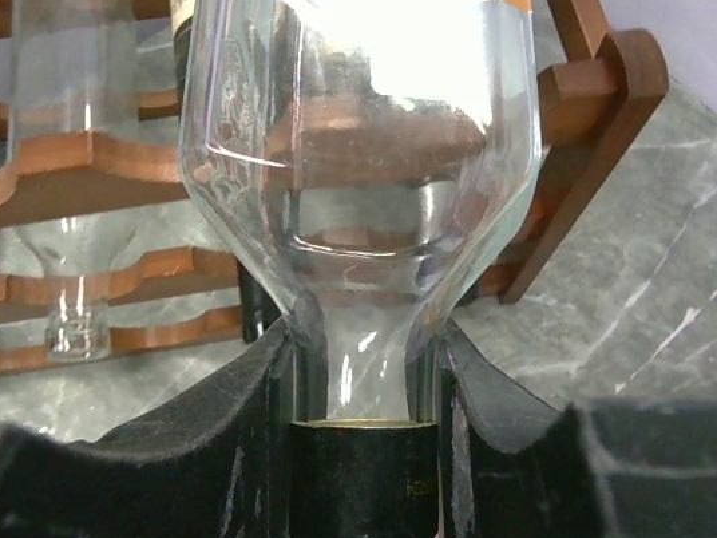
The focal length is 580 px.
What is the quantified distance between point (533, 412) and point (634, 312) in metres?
0.404

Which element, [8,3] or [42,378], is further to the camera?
[42,378]

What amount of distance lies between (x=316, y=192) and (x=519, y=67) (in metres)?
0.042

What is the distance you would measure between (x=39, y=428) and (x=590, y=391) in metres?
0.402

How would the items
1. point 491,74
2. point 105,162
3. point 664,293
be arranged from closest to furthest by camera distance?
point 491,74, point 105,162, point 664,293

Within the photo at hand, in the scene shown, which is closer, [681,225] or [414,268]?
[414,268]

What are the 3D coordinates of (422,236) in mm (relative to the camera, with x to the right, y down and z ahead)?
(11, -6, 102)

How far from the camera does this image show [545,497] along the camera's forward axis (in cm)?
4.6

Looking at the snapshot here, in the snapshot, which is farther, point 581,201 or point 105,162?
point 581,201

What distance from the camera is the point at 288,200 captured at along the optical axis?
10.4 centimetres

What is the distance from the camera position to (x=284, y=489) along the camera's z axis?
0.110 m

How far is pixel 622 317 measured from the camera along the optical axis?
43.6cm

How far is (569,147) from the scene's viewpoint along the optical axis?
25.2 centimetres

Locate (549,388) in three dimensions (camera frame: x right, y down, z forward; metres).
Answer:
(0.141, 0.088, 0.423)

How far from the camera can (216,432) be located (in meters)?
0.073

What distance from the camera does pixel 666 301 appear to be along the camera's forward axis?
438 mm

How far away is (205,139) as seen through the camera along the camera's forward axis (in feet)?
0.356

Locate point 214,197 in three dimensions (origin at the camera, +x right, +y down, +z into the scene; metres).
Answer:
(-0.027, -0.014, 0.111)

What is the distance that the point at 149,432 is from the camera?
7.6cm

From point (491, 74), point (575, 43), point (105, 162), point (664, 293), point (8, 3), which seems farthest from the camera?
point (664, 293)

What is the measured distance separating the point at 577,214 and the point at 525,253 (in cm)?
6.5
